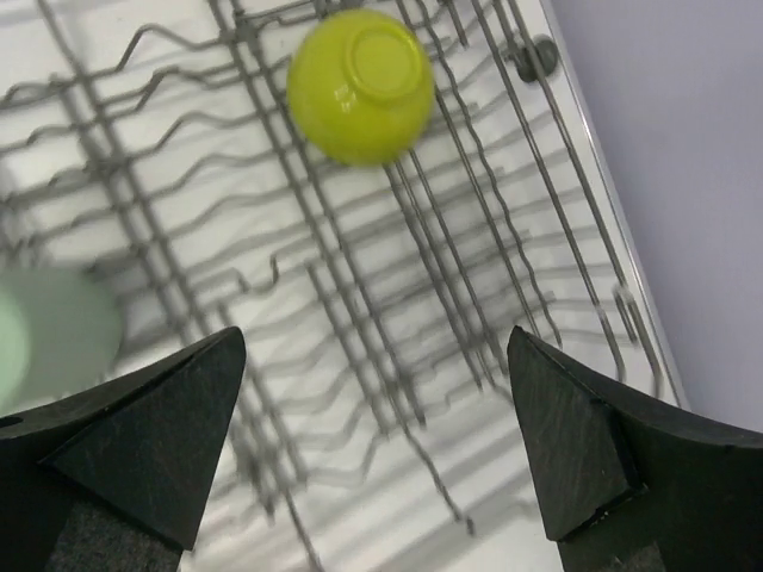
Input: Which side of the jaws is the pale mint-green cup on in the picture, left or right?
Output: Left.
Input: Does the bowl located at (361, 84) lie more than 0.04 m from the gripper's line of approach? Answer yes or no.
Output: No.
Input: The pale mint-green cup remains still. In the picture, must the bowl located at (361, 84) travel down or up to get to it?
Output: Down.
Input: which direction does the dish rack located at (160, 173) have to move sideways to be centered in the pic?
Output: Right.
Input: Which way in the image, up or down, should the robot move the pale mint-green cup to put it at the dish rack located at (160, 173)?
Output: Up.
